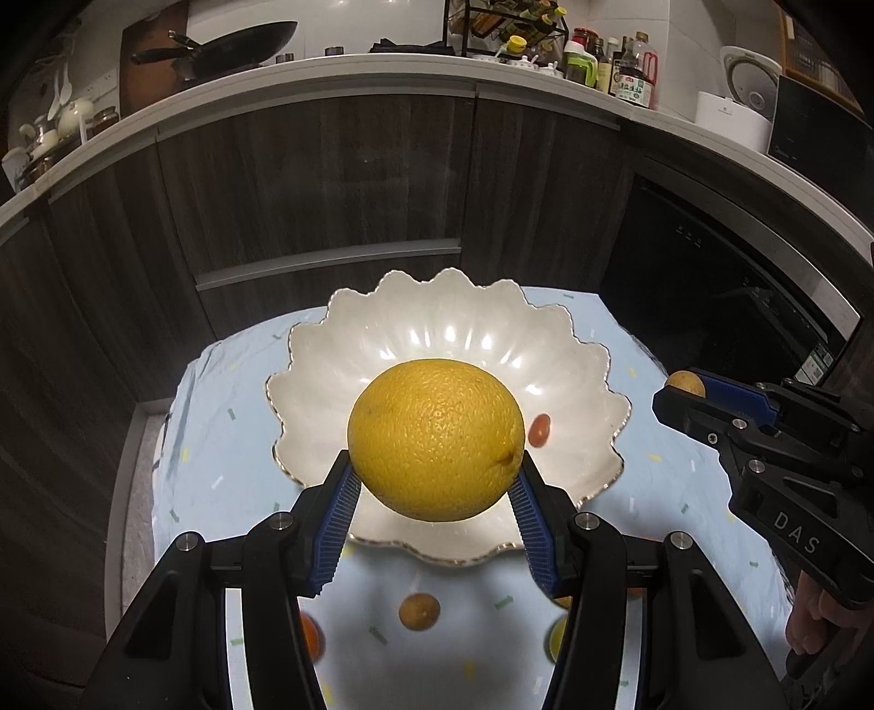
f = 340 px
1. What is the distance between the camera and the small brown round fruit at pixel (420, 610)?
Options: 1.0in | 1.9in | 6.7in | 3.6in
6.7in
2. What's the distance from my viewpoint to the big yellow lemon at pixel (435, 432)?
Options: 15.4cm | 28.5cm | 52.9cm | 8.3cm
8.3cm
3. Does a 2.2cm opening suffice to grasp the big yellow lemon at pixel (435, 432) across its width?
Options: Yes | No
No
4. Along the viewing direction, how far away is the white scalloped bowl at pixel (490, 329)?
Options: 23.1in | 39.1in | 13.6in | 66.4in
13.6in
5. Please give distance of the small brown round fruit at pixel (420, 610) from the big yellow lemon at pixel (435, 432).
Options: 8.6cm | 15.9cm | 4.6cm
15.9cm
